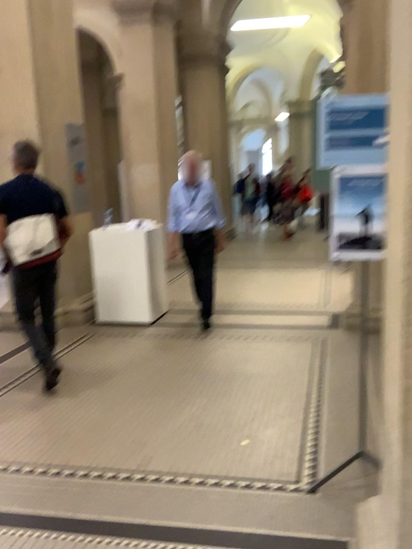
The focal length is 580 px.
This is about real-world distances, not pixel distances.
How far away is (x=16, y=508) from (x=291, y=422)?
1622 millimetres

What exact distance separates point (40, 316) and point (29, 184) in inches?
37.7

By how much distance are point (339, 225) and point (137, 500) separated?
1587 mm

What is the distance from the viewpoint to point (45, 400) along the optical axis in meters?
4.00

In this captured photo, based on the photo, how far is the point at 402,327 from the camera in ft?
4.96

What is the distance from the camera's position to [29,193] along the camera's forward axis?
4188mm

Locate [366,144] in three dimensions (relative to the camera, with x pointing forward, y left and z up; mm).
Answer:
(2550, -711, 575)

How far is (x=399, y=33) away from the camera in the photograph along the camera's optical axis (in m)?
1.39

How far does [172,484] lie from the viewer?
2.81 metres

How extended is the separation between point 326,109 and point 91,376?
2819 mm

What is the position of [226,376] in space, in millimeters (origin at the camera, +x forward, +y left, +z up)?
(4346, -155, -773)

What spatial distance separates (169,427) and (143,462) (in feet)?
1.49

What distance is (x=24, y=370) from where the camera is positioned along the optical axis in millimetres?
4594

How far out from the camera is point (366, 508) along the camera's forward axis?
2.08 meters

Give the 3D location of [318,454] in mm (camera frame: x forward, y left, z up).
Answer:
(3028, -599, -962)

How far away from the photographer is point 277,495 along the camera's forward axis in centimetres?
265

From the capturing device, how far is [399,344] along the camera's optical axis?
153 cm
